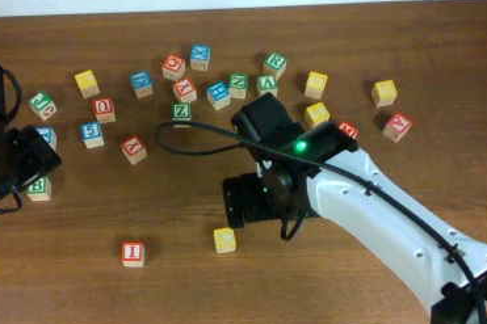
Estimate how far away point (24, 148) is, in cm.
75.1
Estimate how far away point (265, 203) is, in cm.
75.3
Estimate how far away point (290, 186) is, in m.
0.601
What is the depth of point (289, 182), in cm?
59.8
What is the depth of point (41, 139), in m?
0.777
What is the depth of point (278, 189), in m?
0.613
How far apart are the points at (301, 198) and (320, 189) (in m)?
0.051
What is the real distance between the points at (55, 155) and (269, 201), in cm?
28.2
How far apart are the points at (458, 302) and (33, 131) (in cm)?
56.2
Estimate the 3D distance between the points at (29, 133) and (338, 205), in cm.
43.0
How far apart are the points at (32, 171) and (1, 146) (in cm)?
13.7
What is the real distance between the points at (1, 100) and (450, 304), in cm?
50.5
